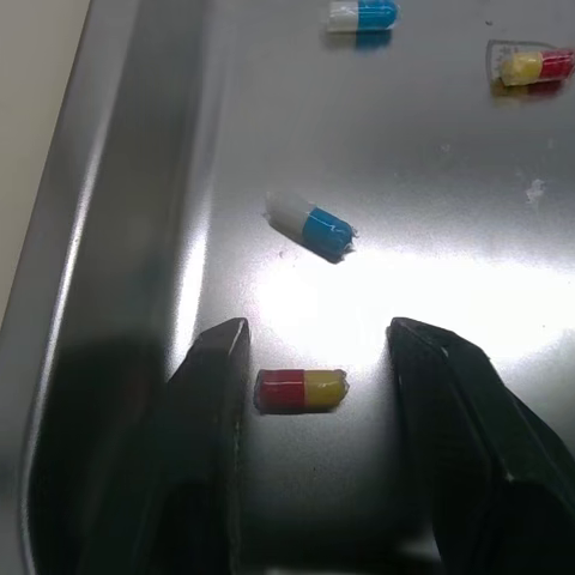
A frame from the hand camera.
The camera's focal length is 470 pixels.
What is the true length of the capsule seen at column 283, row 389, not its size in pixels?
1.9 cm
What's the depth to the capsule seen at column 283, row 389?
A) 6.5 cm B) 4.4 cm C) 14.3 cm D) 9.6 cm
D
